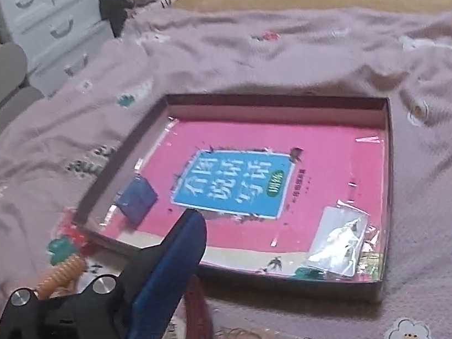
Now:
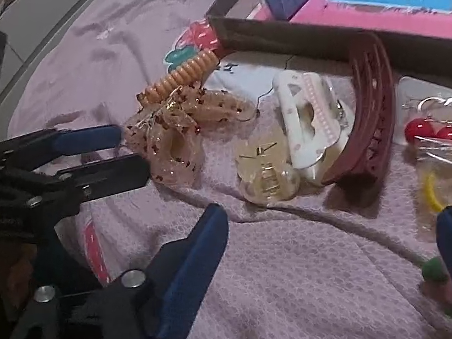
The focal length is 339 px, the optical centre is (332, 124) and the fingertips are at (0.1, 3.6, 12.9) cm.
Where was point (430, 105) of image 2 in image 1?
[239, 333]
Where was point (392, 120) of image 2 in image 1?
out of view
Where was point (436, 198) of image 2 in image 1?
out of view
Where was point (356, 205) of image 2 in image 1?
out of view
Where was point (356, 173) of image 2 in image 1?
out of view
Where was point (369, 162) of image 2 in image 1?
out of view
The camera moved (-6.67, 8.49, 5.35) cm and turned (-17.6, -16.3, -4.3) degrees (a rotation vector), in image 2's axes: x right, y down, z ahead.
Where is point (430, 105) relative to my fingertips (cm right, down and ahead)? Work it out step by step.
In image 1: (239, 333)
Lens distortion: too large to triangulate
Estimated depth ≈ 18.6 cm
Right of the camera ≈ 5.6 cm
Down from the camera ≈ -1.1 cm
From the fingertips = (right, down, depth) - fingertips = (5.6, -1.1, 18.6) - (0.1, 3.6, 12.9) = (5.5, -4.7, 5.7) cm
Would closing now pinch that exact spot? no
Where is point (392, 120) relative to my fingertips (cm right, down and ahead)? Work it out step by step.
In image 1: out of view, so can't triangulate
Estimated depth ≈ 18.3 cm
Right of the camera = (x - centre x) · depth / focal length = (392 - 332) · 18.3 / 339 = 3.2 cm
Down from the camera = (y - centre y) · depth / focal length = (120 - 124) · 18.3 / 339 = -0.2 cm
From the fingertips = (right, down, depth) - fingertips = (3.2, -0.2, 18.3) - (0.1, 3.6, 12.9) = (3.1, -3.8, 5.4) cm
Would closing now pinch that exact spot? no
